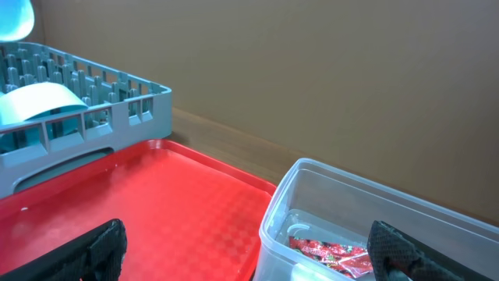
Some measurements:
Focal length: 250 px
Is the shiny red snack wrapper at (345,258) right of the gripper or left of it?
Right.
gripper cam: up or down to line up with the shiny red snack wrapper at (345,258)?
Down.
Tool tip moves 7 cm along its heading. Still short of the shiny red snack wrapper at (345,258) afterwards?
Yes.
